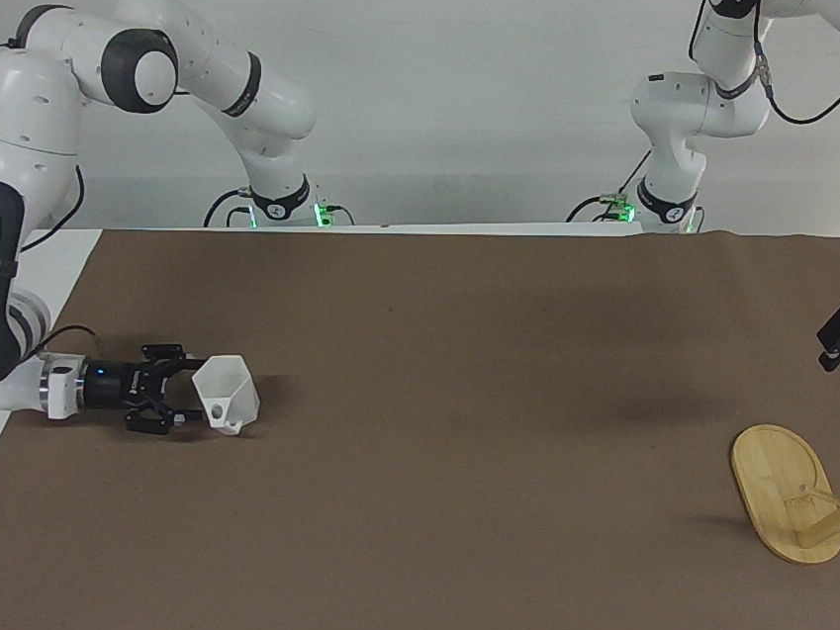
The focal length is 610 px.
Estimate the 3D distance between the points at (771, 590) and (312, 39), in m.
1.539
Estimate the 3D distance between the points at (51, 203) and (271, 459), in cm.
45.7
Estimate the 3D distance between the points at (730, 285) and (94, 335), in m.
1.172
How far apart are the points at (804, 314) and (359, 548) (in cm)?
89.8
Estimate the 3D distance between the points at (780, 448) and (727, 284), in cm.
35.0
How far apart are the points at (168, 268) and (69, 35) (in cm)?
47.6
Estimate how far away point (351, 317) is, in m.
1.113
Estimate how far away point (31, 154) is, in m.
0.743
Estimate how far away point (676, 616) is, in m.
0.821
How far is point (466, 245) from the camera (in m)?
1.229
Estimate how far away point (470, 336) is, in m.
1.099
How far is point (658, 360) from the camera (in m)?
1.070
